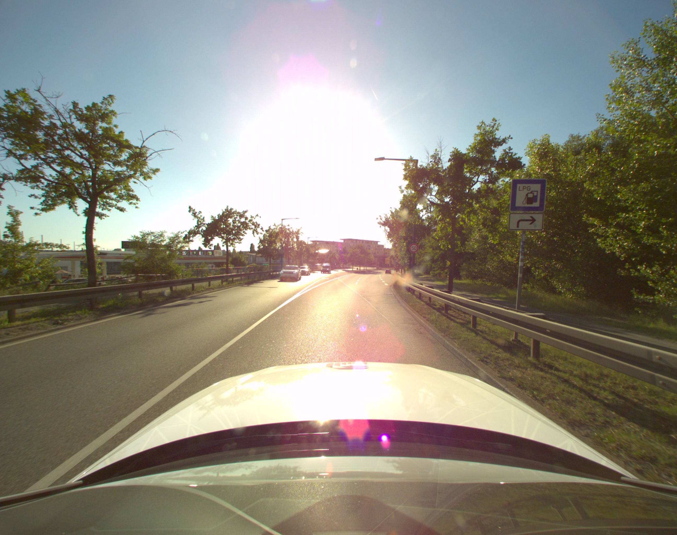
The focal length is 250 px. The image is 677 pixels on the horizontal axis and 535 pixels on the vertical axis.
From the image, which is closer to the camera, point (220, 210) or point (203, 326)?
point (203, 326)

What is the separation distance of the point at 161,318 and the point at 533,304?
41.3 feet

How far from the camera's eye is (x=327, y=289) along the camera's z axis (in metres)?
17.9

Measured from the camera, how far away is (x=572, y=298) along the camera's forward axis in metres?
9.50

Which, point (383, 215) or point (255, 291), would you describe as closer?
point (255, 291)

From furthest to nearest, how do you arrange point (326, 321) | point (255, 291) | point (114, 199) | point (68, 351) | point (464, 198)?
point (255, 291) → point (114, 199) → point (464, 198) → point (326, 321) → point (68, 351)

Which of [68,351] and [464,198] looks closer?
[68,351]

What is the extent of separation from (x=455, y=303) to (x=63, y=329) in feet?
30.4

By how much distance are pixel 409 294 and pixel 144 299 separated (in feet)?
39.0

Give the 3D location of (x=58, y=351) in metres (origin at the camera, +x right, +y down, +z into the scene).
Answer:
(-5.00, 1.48, 4.44)

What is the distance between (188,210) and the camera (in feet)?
58.1

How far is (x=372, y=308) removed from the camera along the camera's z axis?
382 inches

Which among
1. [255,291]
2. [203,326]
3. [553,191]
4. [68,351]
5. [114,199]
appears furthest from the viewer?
[255,291]

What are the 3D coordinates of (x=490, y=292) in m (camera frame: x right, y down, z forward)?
(8.21, 1.46, 14.13)

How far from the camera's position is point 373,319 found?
296 inches

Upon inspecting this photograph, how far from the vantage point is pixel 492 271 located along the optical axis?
17209 mm

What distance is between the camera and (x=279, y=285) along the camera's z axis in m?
19.8

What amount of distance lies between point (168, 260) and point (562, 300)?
2242cm

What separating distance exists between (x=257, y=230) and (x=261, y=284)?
181 inches

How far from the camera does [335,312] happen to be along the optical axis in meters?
8.66

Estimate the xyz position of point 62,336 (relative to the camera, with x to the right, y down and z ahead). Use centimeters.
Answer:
(-599, 148, 540)

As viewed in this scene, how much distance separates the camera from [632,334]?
539cm

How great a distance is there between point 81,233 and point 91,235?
0.89 ft
